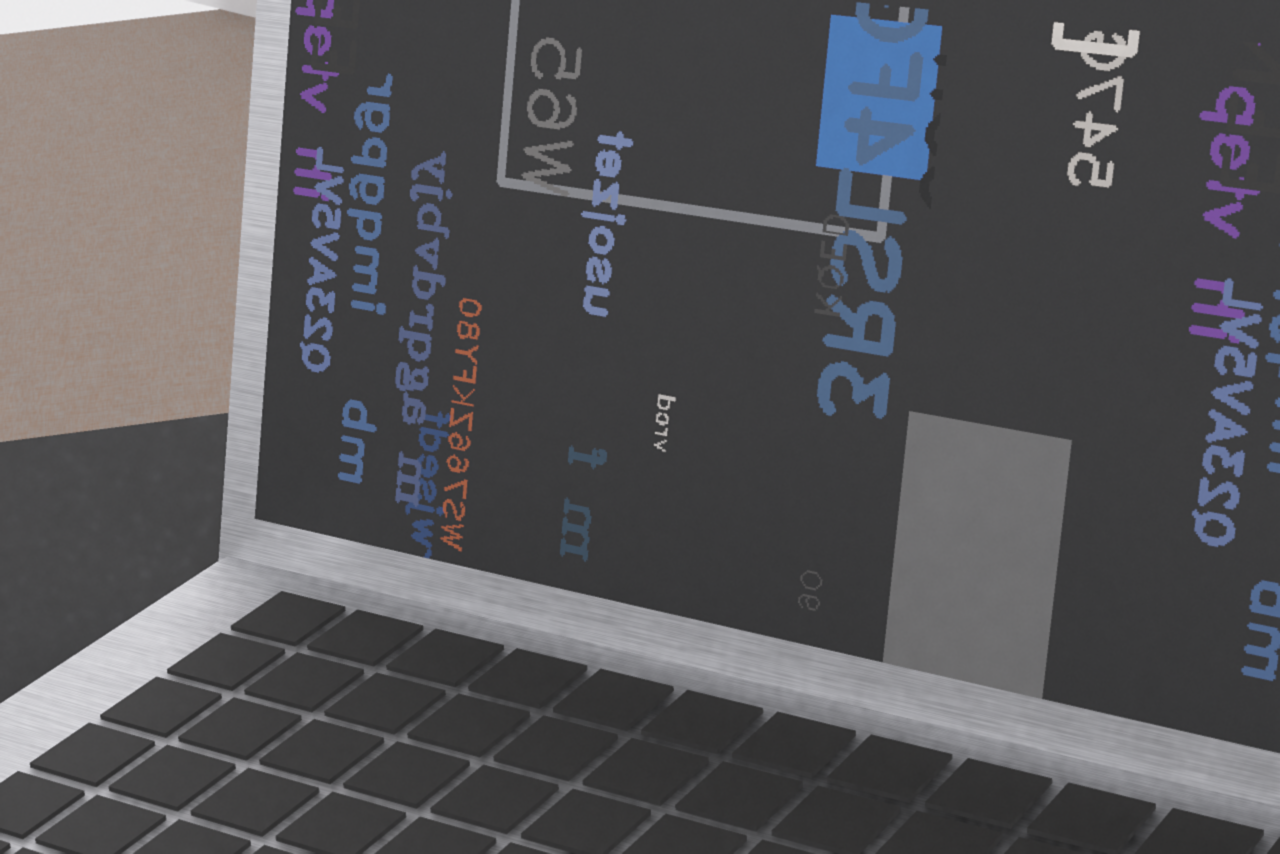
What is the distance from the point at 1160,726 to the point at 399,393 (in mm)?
167

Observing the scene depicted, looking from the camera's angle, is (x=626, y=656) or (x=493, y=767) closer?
(x=493, y=767)

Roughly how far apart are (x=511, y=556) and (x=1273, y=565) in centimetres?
15.3

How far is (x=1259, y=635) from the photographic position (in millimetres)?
499

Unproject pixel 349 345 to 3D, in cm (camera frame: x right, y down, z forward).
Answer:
(-5.7, -1.6, 59.5)

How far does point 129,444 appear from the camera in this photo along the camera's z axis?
27.65 inches

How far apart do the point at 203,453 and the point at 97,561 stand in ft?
0.18

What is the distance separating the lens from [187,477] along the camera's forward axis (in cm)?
68.3

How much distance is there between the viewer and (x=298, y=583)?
60.3 centimetres

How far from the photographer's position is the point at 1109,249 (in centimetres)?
50.7

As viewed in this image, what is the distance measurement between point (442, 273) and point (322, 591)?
0.07m

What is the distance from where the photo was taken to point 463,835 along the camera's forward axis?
1.673 ft

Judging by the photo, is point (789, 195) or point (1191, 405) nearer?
point (1191, 405)

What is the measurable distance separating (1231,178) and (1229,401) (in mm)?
37

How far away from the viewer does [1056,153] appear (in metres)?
0.51

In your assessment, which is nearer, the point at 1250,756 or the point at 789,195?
the point at 1250,756

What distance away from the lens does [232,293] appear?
3350mm

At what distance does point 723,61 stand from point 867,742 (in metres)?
0.12

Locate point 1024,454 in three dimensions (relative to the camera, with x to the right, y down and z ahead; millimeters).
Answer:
(66, 5, 519)

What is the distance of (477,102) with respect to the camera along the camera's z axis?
1.880 ft

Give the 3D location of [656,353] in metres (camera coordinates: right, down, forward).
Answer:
(0.003, -0.014, 0.557)
